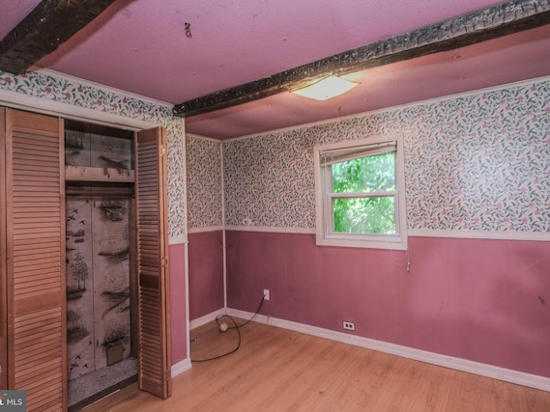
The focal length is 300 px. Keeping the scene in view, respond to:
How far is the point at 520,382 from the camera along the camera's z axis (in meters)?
2.32

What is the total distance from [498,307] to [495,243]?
1.63 ft

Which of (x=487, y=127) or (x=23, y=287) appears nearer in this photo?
(x=23, y=287)

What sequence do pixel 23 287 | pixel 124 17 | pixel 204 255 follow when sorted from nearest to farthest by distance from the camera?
pixel 124 17 → pixel 23 287 → pixel 204 255

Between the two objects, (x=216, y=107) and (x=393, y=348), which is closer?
(x=216, y=107)

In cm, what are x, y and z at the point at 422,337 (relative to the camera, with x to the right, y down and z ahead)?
(130, 116, 269)

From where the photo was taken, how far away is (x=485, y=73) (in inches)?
83.7

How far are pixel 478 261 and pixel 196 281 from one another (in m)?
2.87

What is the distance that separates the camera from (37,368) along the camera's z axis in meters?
1.77

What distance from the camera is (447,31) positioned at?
1.45 meters

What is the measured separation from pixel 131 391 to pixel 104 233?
1.29 m

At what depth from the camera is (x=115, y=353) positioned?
8.54 feet

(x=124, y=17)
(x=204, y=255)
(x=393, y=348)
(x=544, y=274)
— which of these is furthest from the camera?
(x=204, y=255)

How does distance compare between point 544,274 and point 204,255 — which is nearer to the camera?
point 544,274

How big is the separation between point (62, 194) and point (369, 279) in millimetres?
2619

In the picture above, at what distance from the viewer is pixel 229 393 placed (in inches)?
90.1

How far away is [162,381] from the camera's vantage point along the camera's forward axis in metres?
2.21

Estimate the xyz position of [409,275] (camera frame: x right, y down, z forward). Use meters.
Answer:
(1.20, 0.62, 2.74)

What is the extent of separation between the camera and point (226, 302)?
13.0 ft

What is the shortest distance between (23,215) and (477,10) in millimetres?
2597

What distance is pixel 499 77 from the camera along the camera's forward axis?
221 centimetres

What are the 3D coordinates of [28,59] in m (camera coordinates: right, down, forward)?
(-1.27, -0.76, 1.53)

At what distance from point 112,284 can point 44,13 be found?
2.12 m
